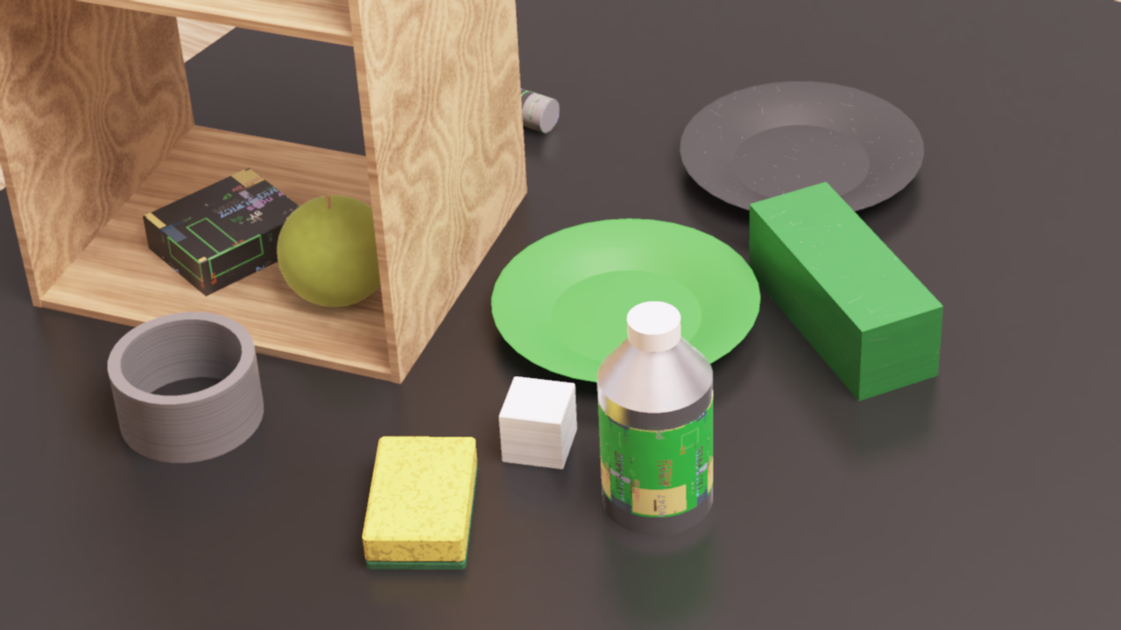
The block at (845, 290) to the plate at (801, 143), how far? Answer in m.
About 0.25 m.
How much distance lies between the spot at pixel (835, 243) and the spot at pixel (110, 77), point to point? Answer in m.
0.51 m or so.
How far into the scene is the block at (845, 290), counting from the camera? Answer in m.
I'd estimate 1.46 m.
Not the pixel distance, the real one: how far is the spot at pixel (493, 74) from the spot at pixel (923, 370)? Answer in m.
0.35 m or so.
